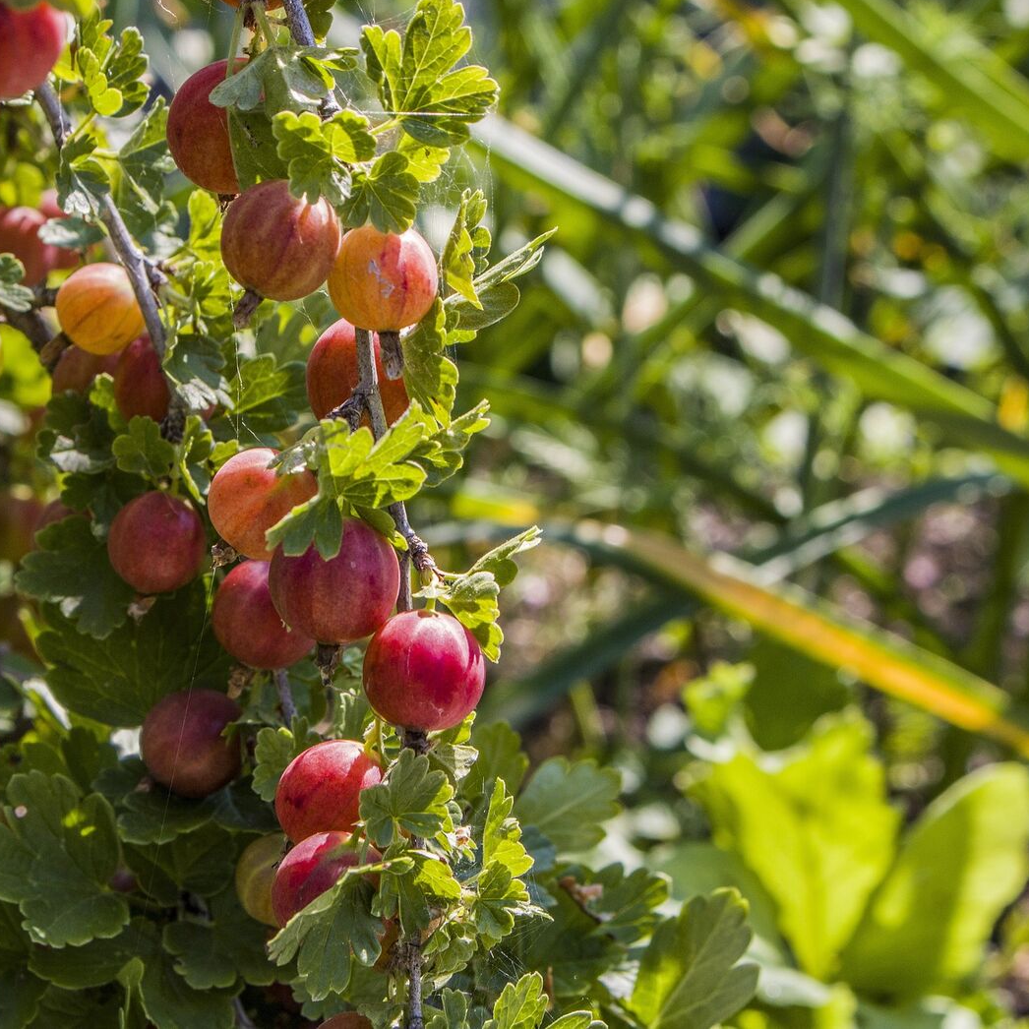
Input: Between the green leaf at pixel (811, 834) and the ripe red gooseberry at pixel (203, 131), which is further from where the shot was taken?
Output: I'd go with the green leaf.
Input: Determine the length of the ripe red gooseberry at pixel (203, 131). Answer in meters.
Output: 0.019 meters.
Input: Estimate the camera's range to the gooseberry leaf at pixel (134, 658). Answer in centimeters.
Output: 38.2 centimeters.
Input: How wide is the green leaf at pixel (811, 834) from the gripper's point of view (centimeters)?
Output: Something like 6.3 centimeters.
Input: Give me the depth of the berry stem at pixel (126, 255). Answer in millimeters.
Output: The depth is 350 millimeters.
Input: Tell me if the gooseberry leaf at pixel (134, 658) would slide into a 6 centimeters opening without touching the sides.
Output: Yes
